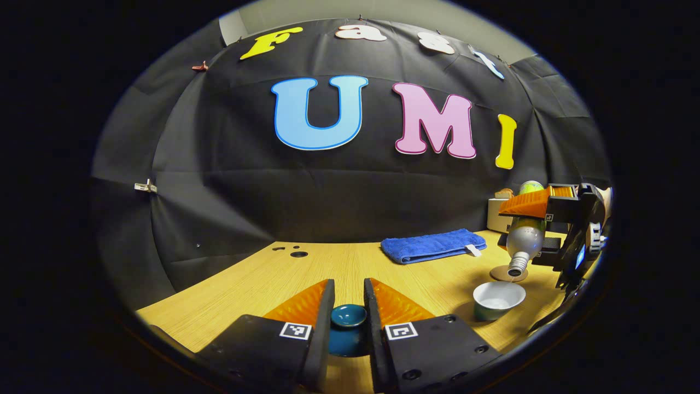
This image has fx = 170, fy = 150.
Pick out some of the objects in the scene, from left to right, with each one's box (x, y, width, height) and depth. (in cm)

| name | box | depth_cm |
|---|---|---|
| blue letter U | [271, 76, 98, 74] | 49.6 |
| blue towel | [381, 229, 106, 35] | 46.0 |
| pink letter M | [393, 83, 83, 76] | 50.8 |

